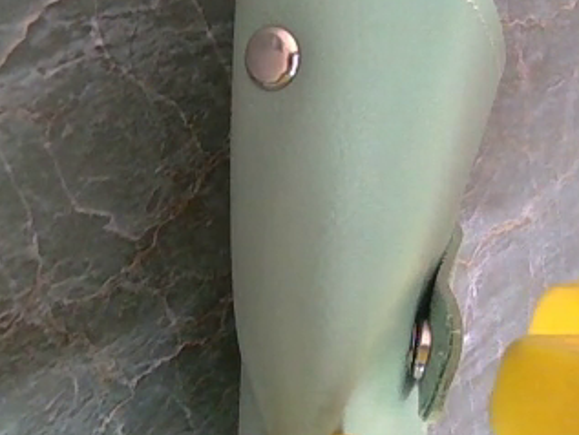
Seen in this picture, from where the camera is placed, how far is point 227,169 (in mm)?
119

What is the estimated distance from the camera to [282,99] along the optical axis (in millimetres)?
81

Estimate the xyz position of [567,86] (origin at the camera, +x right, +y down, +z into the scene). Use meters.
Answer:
(0.077, -0.036, 0.197)

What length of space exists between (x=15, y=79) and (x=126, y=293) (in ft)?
0.122

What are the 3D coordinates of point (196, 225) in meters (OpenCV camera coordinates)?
(-0.015, 0.001, 0.117)

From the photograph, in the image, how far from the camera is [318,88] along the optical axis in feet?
0.263

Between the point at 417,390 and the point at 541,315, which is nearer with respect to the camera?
the point at 417,390

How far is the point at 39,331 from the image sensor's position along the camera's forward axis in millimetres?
102

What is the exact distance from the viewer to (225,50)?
0.111 meters

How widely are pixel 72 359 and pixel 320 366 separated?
43mm

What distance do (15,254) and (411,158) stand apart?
0.176 feet

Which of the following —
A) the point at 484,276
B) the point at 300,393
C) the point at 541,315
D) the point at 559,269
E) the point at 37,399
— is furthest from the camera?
the point at 559,269

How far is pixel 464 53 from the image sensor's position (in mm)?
89

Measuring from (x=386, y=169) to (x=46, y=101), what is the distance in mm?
45

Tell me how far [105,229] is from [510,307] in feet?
0.466

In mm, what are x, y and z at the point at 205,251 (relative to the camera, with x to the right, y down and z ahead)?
(-14, 6, 120)

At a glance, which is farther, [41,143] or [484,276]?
[484,276]

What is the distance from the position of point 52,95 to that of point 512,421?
3.18 inches

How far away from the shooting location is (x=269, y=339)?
0.085m

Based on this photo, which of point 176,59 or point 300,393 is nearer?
point 300,393

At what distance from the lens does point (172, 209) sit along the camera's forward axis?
113mm

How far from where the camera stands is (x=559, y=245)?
22.5cm

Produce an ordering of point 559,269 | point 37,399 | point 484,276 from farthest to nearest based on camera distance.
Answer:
point 559,269, point 484,276, point 37,399
